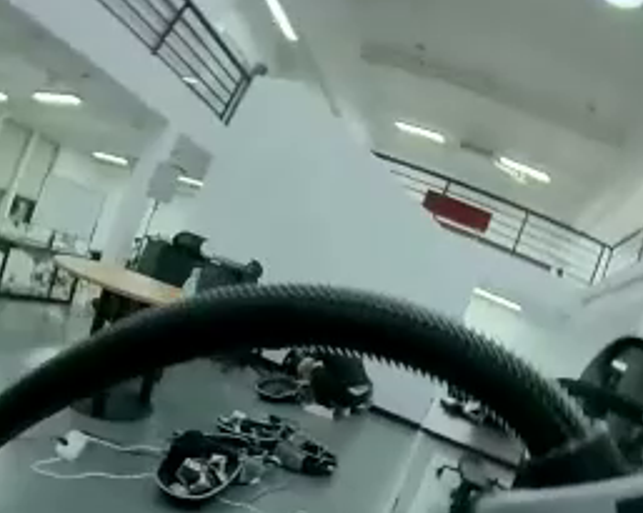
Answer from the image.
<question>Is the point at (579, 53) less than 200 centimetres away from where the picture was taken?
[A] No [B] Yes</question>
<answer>[A]</answer>
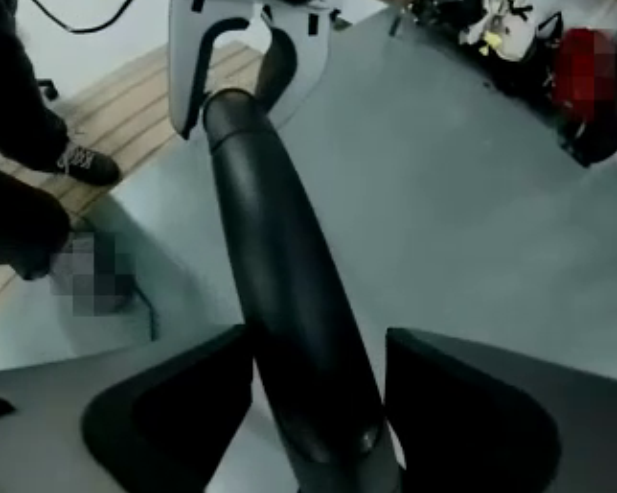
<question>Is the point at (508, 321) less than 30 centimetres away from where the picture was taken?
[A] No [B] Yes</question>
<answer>[A]</answer>
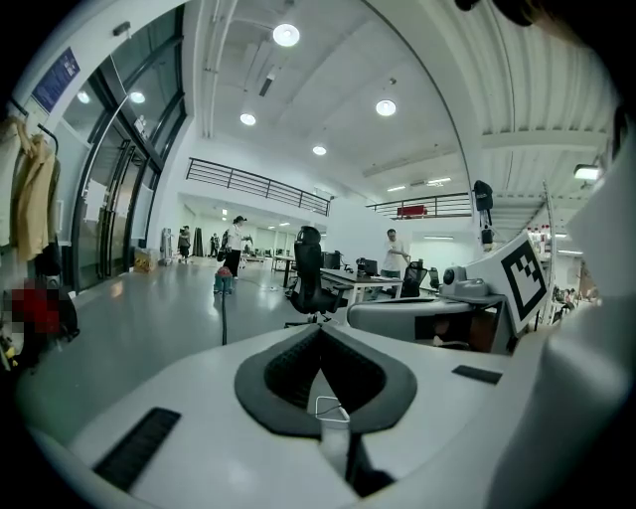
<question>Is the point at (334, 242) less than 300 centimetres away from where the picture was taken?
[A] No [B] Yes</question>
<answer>[A]</answer>
